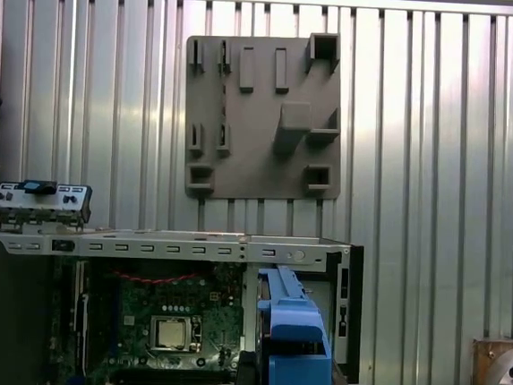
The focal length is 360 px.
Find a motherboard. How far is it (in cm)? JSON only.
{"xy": [143, 329], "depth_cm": 45.2}
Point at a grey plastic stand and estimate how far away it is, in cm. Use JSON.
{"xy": [262, 94], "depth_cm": 46.9}
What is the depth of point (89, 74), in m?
0.473
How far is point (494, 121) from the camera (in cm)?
49.2
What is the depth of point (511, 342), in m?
0.475
